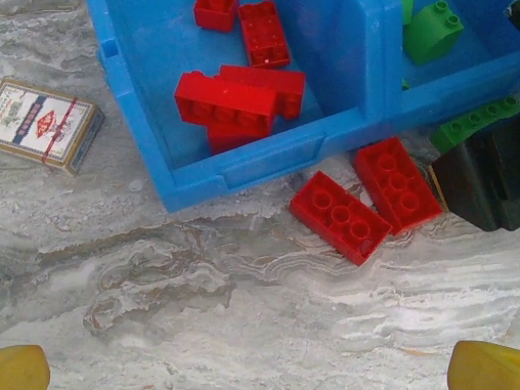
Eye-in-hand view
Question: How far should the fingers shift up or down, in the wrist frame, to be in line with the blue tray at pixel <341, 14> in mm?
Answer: up 77

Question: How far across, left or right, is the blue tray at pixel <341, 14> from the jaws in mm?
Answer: right 57

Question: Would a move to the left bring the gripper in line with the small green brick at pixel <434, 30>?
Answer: nope

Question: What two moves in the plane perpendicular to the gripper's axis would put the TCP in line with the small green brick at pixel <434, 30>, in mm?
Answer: right 147, then up 69

